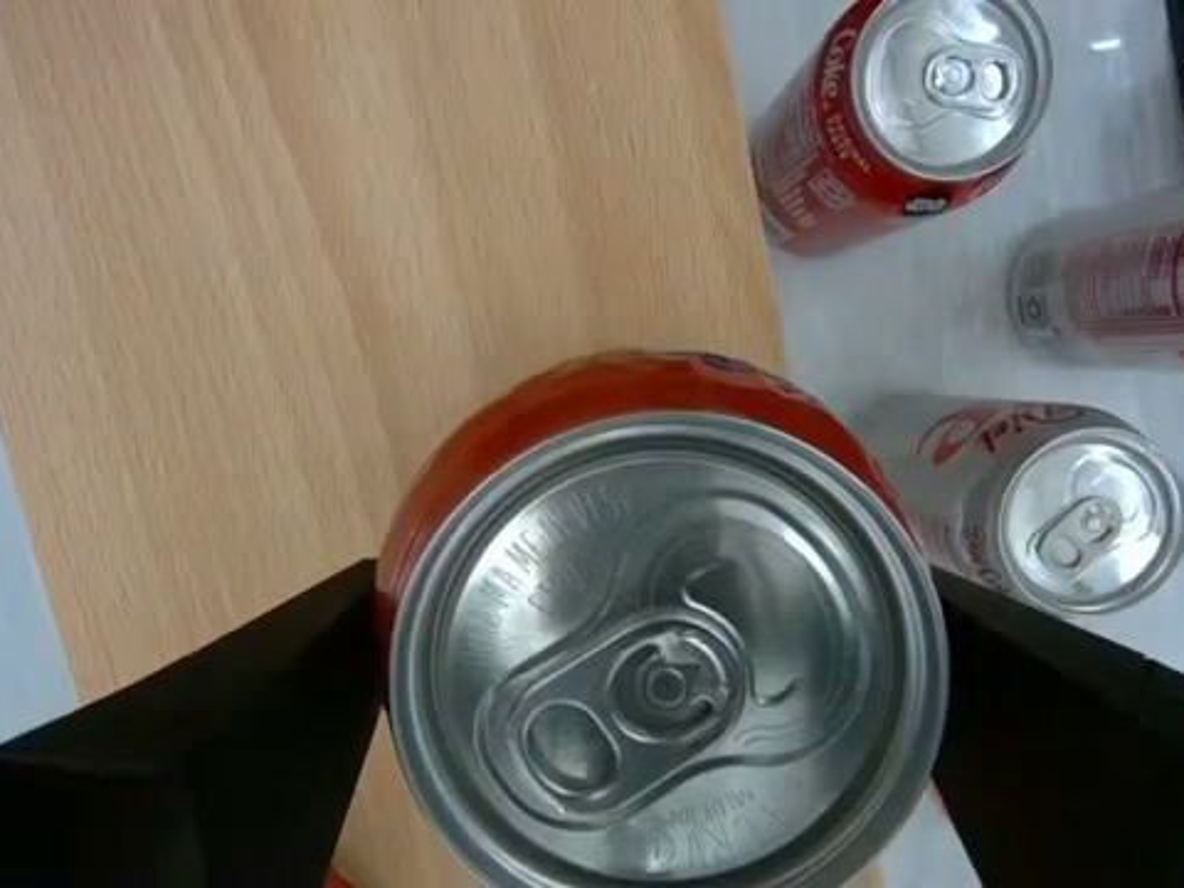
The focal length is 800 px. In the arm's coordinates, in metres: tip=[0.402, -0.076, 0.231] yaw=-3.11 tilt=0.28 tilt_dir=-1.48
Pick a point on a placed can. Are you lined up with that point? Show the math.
Placed can: at (1180, 279)
Going straight down, the gripper lands at: (628, 590)
Offset right in the image ~ 0.178 m
Offset up in the image ~ 0.061 m
Image right, in the arm's axes = (cos(yaw), sin(yaw)) = (cos(-3.11), sin(-3.11)) = (-1.000, -0.032)
Image up, in the arm's axes = (-sin(yaw), cos(yaw)) = (0.032, -1.000)
Move = offset right * image right + offset up * image up = 0.178 * (-1.000, -0.032) + 0.061 * (0.032, -1.000) = (-0.176, -0.067) m
Target = tip + move = (0.402, -0.076) + (-0.176, -0.067) = (0.226, -0.143) m
Distance to move = sqrt((-0.176)**2 + (-0.067)**2) = 0.188 m
Lined up (within 0.02 m)? 0.188 >= 0.02, so no
